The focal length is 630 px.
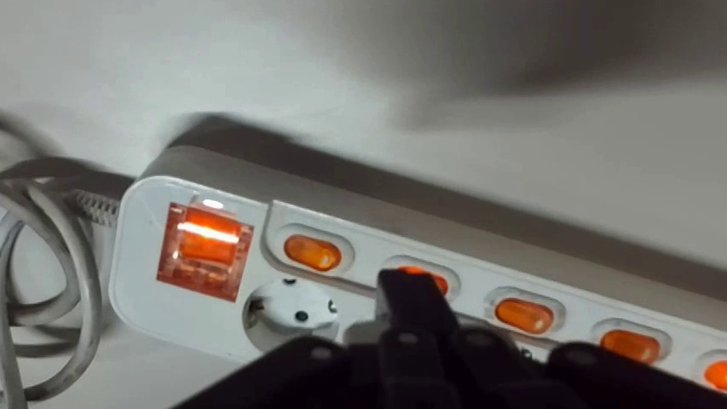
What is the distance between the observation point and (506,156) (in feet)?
0.847

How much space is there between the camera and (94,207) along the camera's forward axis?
9.92 inches

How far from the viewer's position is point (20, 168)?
26.5 centimetres

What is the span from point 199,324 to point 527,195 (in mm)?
144

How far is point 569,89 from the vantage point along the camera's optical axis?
0.248 m

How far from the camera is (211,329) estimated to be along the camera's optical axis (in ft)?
0.816

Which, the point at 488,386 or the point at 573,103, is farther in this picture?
the point at 573,103

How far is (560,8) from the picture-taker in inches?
9.30

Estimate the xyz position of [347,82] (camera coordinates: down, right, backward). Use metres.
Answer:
(-0.047, -0.007, -0.247)

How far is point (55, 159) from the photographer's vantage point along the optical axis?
0.863 ft

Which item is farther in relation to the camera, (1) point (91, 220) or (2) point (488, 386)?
(1) point (91, 220)

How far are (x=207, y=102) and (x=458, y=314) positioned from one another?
13.1 cm

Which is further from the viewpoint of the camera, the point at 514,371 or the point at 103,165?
the point at 103,165

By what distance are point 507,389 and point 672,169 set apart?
187mm

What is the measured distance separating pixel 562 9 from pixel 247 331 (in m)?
0.169

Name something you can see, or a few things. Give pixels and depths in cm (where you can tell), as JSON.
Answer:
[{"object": "glowing switch", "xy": [440, 282]}, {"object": "big red switch", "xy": [208, 242], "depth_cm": 23.4}]

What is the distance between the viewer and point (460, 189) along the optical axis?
264mm

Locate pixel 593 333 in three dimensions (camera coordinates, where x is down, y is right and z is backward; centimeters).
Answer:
(5.0, 8.7, -24.7)
